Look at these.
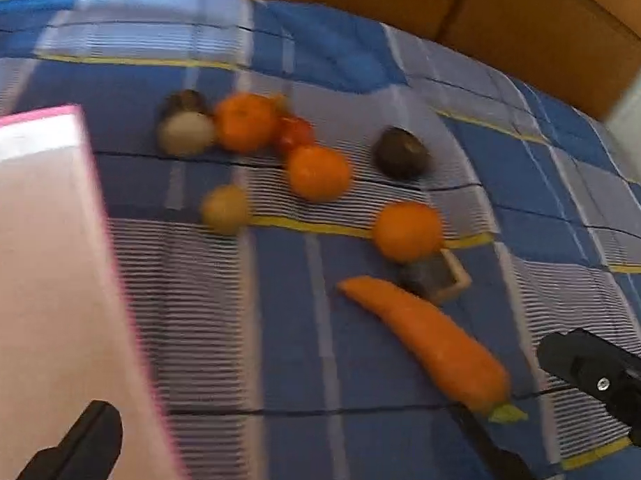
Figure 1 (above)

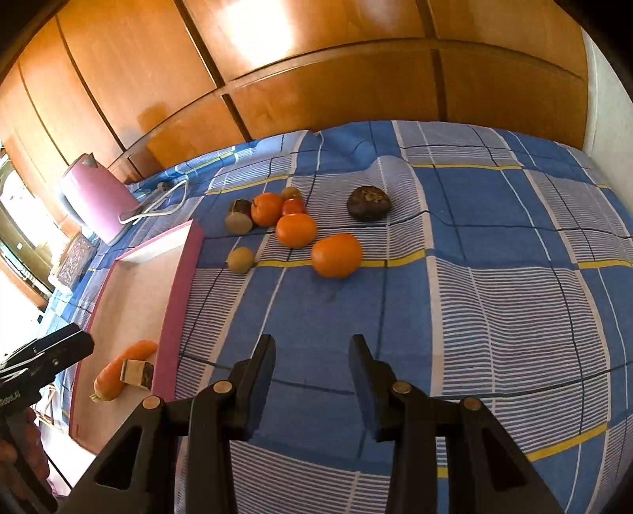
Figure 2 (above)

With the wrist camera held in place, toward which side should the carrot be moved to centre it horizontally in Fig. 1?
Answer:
Left.
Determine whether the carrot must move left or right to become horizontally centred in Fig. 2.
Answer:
Right.
